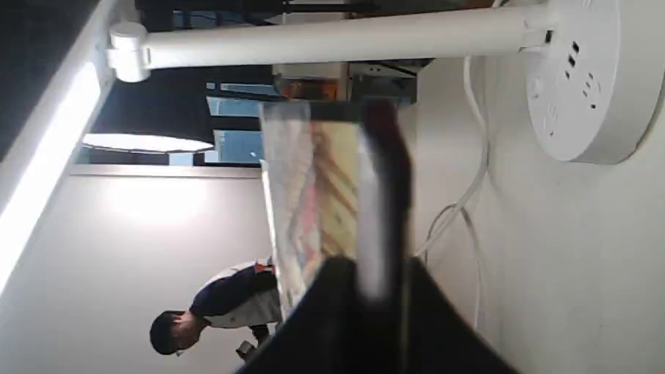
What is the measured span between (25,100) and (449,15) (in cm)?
537.3

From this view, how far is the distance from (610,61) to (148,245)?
13.598 feet

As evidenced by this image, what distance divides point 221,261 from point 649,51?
13.231ft

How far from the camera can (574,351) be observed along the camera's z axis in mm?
498

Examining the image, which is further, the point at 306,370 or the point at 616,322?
the point at 616,322

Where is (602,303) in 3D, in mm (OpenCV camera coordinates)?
(185, 80, 454)

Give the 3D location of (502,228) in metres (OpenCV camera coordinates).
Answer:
(0.170, 0.042, 0.660)

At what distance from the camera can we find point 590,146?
0.41m

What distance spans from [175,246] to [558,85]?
4.04 metres

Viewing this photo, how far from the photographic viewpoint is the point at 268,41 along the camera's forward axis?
1.349 feet

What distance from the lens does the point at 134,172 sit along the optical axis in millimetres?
4663

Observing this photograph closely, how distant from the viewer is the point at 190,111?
370.2 centimetres

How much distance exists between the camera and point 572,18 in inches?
16.57

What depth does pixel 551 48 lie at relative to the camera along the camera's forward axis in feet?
1.50

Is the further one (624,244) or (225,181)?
(225,181)

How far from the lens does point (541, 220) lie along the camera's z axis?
56.0 cm

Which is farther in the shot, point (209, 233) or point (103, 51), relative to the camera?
point (209, 233)

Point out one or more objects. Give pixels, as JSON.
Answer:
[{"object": "person", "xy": [217, 307]}]
